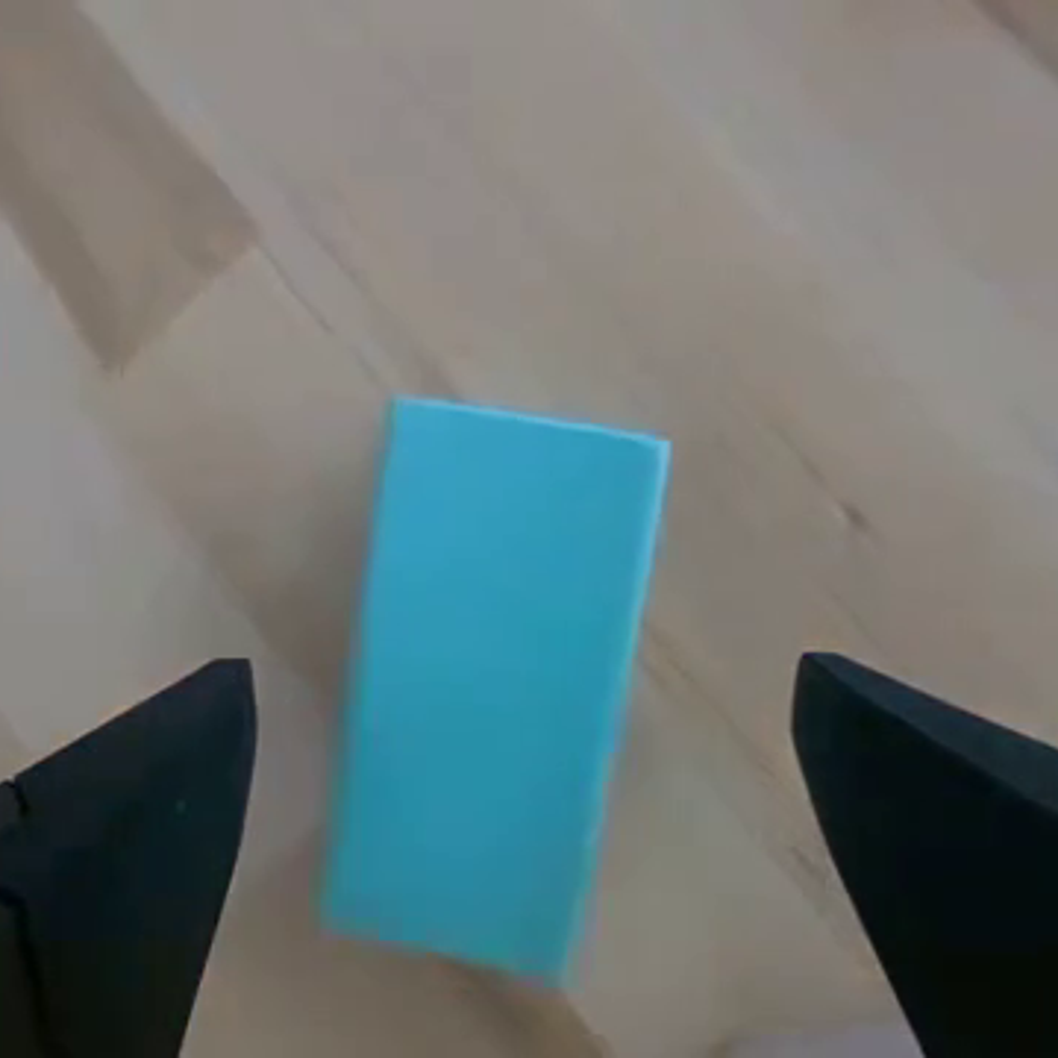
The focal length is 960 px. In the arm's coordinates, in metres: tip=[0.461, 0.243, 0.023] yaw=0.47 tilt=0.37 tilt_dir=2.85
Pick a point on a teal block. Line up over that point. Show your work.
Teal block: pixel (492, 677)
Spot straight below the gripper: (535, 692)
Offset right in the picture: about -0.002 m
Offset up in the picture: about 0.004 m
Picture right, in the arm's axes = (cos(yaw), sin(yaw)) = (cos(0.47), sin(0.47)) = (0.892, 0.453)
Picture up, in the arm's axes = (-sin(yaw), cos(yaw)) = (-0.453, 0.892)
Move = offset right * picture right + offset up * picture up = -0.002 * (0.892, 0.453) + 0.004 * (-0.453, 0.892) = (-0.004, 0.003) m
New position = tip + move = (0.461, 0.243) + (-0.004, 0.003) = (0.457, 0.246) m
Length of the move = sqrt((-0.004)^2 + 0.003^2) = 0.005 m
Lined up to begin with (within 0.02 m)? 0.005 < 0.02, so yes
